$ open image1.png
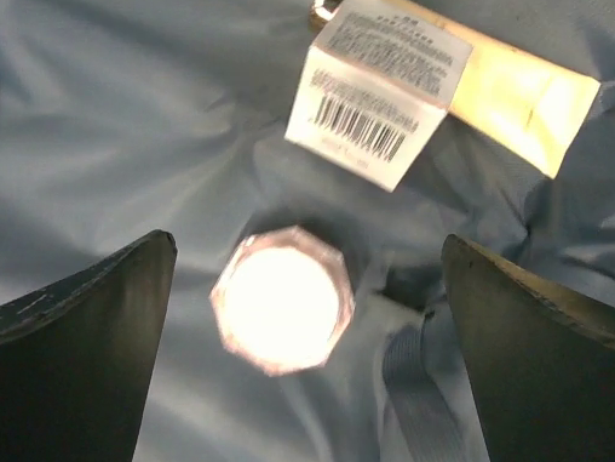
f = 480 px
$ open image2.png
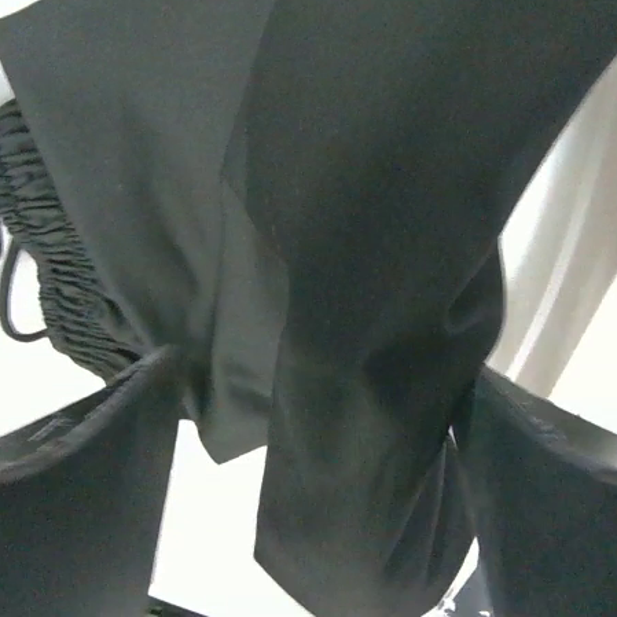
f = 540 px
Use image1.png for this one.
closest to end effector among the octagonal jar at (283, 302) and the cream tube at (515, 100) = The octagonal jar.
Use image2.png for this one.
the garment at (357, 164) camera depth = 15.4 centimetres.
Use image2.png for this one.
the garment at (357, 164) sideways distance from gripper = Right by 1.2 centimetres.
